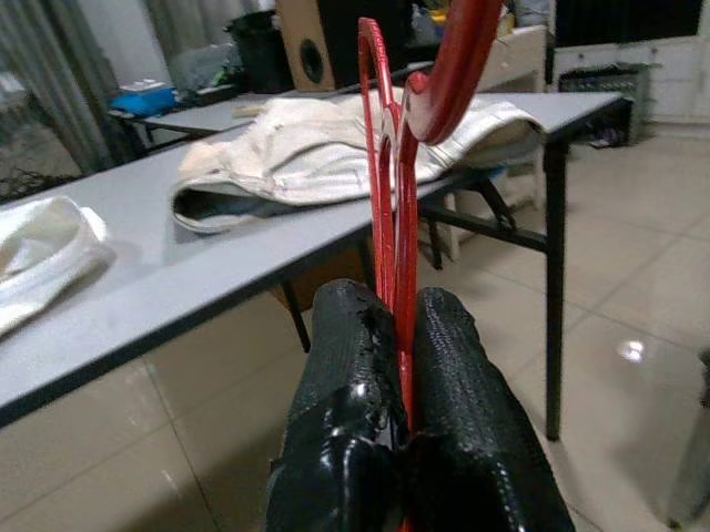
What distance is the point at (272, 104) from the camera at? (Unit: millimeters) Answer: Looks like 800 millimeters.
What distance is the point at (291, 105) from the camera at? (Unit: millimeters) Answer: Looks like 753 millimeters.
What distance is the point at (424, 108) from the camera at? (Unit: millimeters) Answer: Looks like 64 millimeters.
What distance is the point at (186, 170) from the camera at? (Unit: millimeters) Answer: Looks like 654 millimeters.
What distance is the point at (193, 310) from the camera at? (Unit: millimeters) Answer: Looks like 335 millimeters.
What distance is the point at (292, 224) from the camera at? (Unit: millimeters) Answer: Looks like 436 millimeters.
